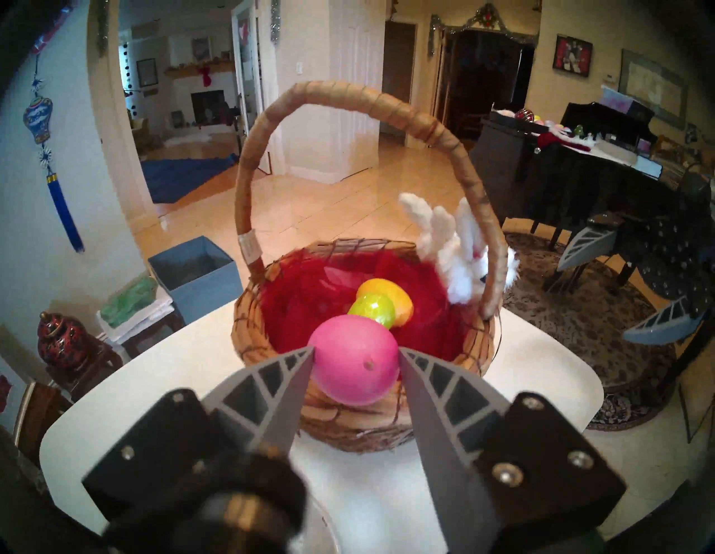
In this image, the depth of the spot at pixel <392, 18> is roughly 3.43 m.
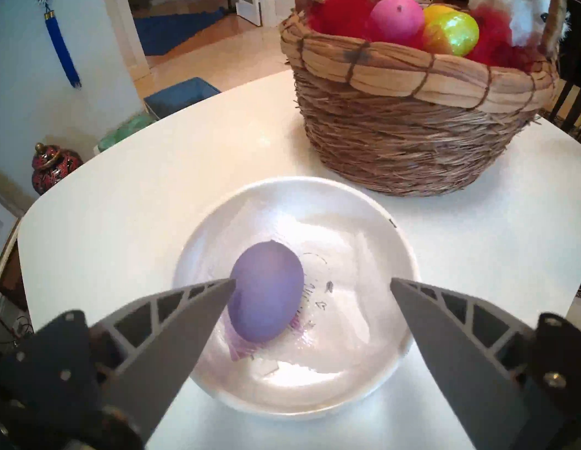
In this image, the depth of the spot at pixel <569, 201> is roughly 0.22 m.
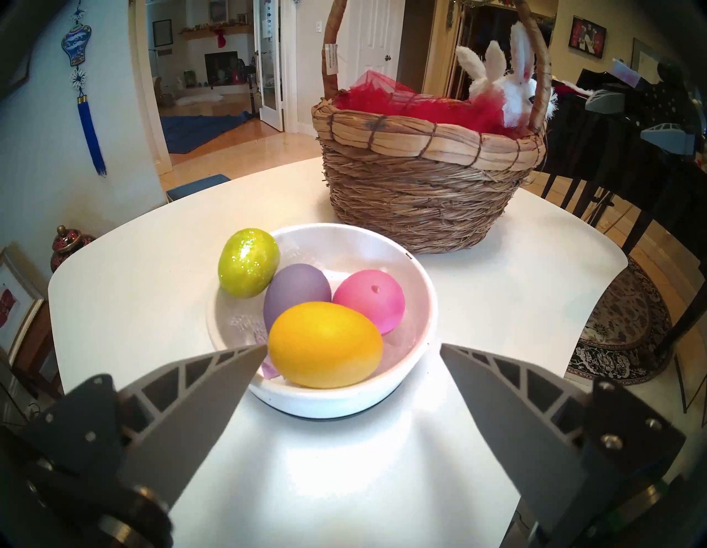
In this image, the depth of the spot at pixel <224, 404> is roughly 0.08 m.
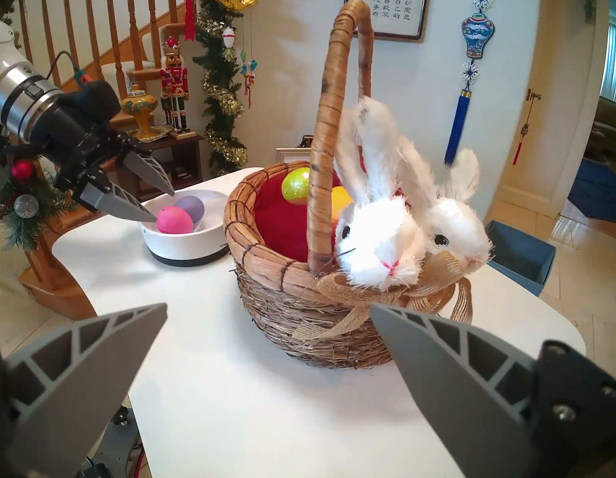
In this image, the depth of the spot at pixel <124, 272> is roughly 0.35 m.
